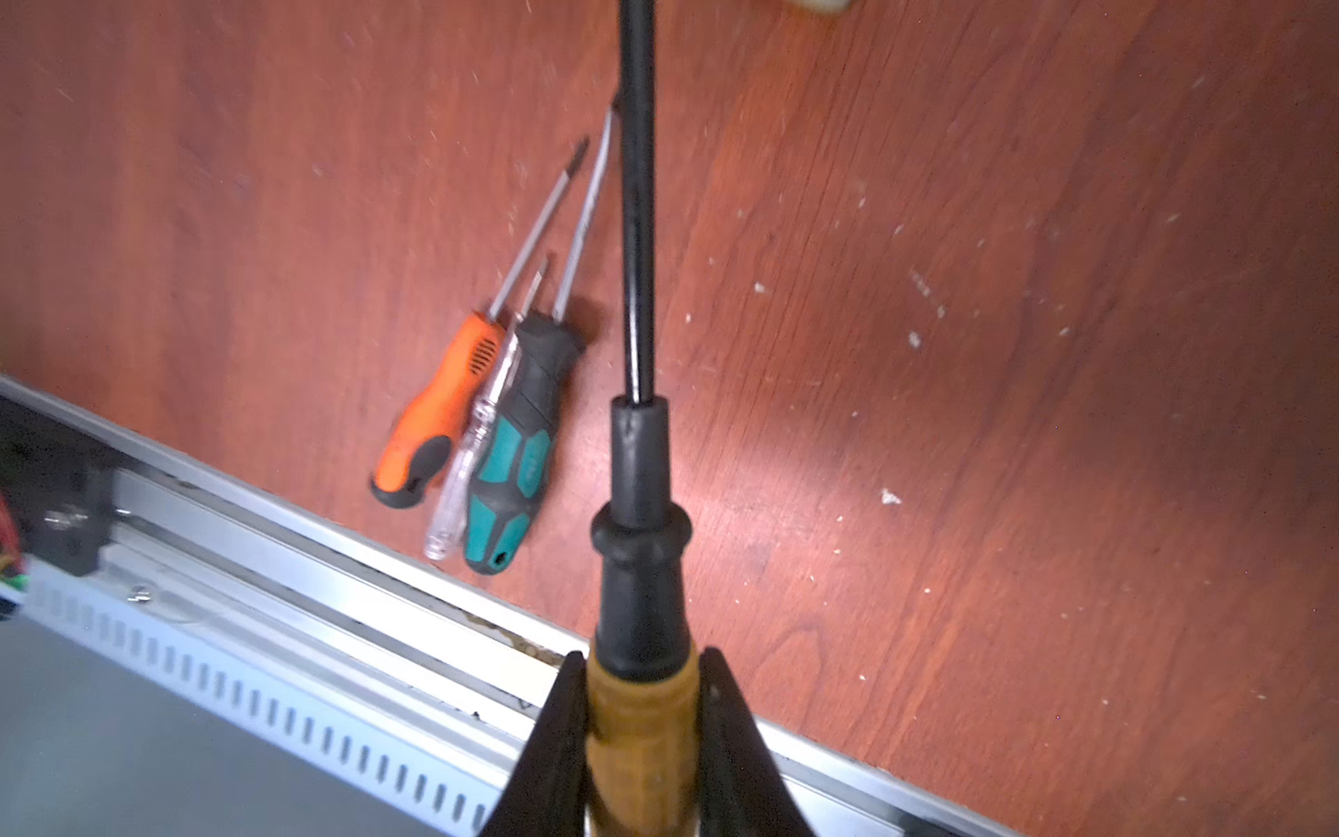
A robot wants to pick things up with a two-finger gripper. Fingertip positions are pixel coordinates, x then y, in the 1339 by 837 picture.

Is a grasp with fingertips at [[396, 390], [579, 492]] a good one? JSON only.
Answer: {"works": true}

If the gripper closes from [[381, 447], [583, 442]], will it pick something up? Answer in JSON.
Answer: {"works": true}

